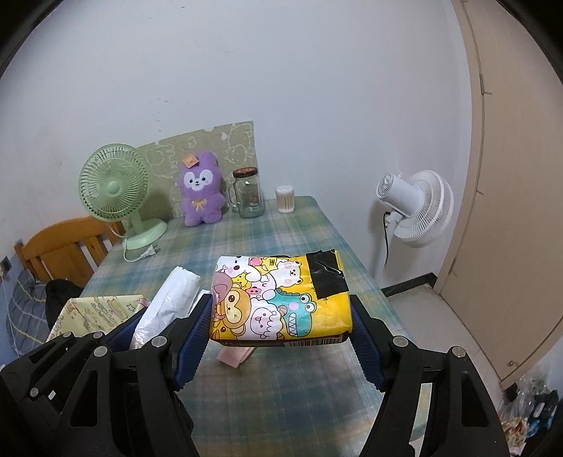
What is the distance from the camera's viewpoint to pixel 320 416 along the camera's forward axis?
0.615 feet

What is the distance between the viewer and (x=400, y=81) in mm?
547

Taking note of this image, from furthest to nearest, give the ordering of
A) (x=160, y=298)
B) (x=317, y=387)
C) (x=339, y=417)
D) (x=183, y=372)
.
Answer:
(x=317, y=387) > (x=339, y=417) > (x=160, y=298) > (x=183, y=372)

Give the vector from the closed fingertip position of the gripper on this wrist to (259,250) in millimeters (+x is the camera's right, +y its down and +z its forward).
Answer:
(-47, -18, 358)

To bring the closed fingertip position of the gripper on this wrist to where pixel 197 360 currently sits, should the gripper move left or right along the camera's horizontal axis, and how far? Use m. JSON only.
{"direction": "left", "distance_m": 0.037}

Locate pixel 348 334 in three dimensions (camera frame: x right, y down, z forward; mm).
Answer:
(33, 45, 95)

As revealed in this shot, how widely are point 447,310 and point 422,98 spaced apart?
1177mm

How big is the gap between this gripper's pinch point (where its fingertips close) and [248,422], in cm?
18.8

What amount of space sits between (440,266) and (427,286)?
6.98 inches

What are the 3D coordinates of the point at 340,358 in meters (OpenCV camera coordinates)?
(0.081, 0.156, 0.252)

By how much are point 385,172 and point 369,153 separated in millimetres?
109

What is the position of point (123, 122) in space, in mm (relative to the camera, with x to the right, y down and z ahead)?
(-510, -390, 490)

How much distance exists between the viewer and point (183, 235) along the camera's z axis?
0.587 m

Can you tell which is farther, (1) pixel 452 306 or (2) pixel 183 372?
(1) pixel 452 306

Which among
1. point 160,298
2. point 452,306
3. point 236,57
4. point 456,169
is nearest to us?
point 160,298

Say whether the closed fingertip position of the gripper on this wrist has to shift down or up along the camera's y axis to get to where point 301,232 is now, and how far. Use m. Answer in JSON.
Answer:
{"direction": "up", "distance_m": 0.059}

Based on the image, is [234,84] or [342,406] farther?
[234,84]

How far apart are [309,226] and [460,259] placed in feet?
3.321

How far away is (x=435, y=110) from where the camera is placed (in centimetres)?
61.2

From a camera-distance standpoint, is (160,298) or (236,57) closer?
(160,298)

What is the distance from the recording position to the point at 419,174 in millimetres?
639

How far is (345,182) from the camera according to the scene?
29.29 inches

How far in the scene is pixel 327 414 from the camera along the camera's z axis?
0.188m

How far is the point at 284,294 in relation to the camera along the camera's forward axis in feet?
0.346

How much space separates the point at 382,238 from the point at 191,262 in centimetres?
80.8

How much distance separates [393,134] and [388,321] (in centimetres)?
70.2

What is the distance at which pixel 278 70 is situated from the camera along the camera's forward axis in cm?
50.8
